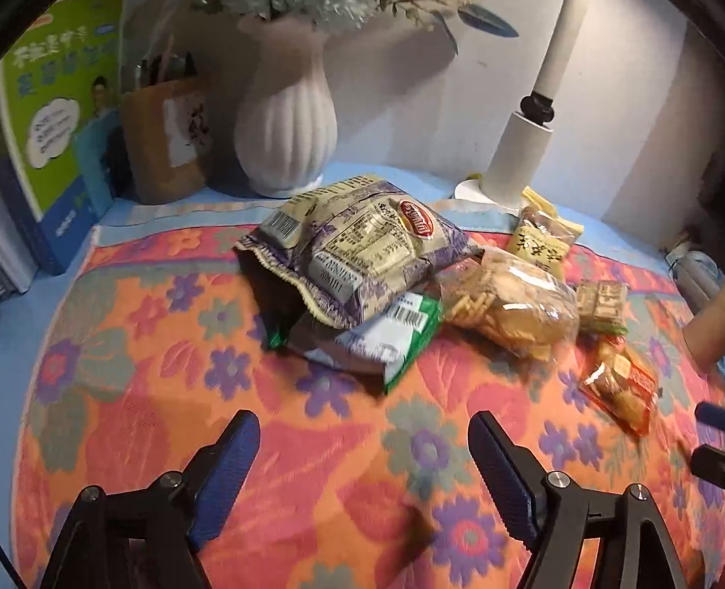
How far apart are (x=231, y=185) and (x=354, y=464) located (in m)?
0.280

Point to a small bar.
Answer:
(601,303)

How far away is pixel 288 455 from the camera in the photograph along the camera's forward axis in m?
0.122

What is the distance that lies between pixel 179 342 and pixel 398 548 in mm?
152

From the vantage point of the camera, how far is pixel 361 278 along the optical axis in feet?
0.458

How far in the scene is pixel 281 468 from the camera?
117mm

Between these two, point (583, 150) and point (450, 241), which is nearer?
point (450, 241)

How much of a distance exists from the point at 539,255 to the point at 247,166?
250 mm

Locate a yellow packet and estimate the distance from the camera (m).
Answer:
(543, 237), 0.209 m

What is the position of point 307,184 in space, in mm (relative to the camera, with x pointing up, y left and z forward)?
(104, 51, 278)

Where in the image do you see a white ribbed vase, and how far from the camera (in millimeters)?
(284, 130), 221 millimeters

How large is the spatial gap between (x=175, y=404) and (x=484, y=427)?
0.139m

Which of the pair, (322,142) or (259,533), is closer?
(259,533)

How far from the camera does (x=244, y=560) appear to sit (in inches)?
3.34

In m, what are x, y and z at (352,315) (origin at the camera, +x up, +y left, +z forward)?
(-0.009, 0.004, 0.133)

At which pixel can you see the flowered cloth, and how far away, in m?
(155, 379), 0.133 m

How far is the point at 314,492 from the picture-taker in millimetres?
112

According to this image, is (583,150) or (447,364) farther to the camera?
(583,150)

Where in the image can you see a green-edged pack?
[373, 338]

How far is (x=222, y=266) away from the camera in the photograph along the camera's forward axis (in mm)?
189

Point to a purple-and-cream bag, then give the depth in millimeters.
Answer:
(358, 247), 154 millimeters

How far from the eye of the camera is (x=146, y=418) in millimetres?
118

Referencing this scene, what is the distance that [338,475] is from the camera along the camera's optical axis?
0.119 m
